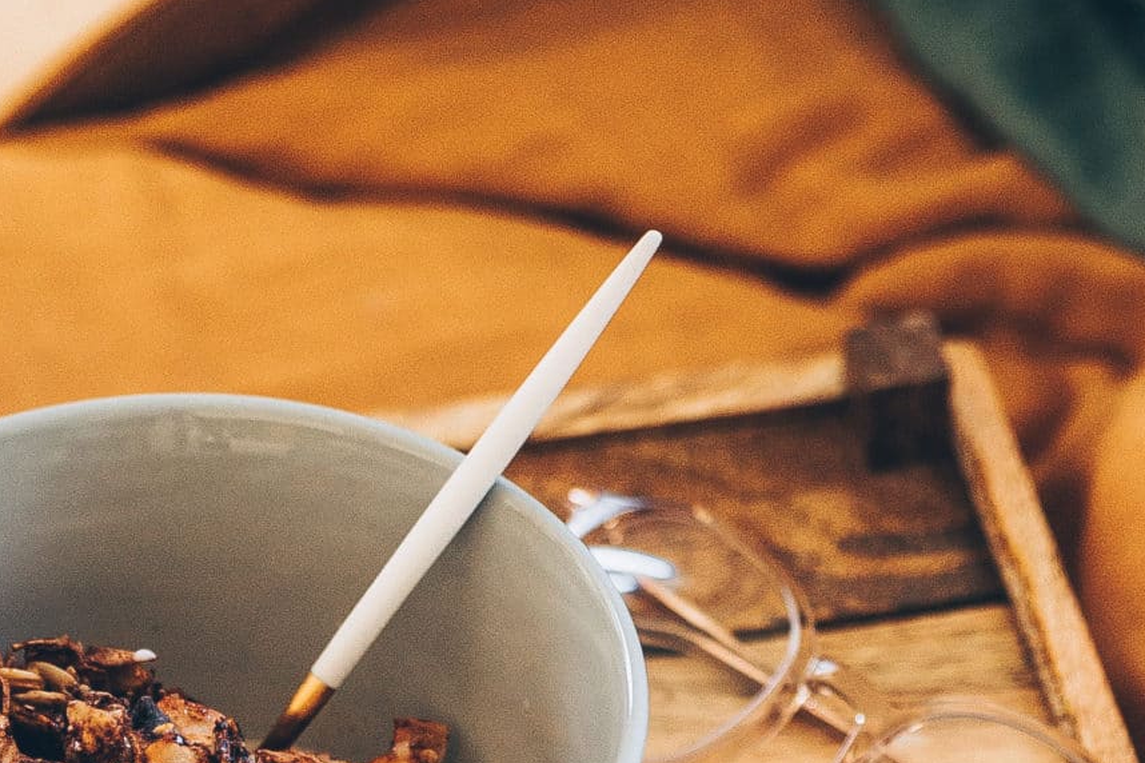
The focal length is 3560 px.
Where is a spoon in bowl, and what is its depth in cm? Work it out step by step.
Position in the image: (459, 496)
Edge pixels: (271, 748), (654, 236)
Size in pixels = sqrt((654 - 271)^2 + (748 - 236)^2) = 639 px
Physical size ≈ 8.7 cm
Distance from the camera = focal length * physical size / size in pixels = 3560 * 8.7 / 639 = 48.5 cm
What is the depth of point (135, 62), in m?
0.69
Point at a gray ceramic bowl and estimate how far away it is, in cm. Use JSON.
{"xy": [227, 636], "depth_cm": 52.2}
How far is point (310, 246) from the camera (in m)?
0.66
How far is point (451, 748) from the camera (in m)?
0.51
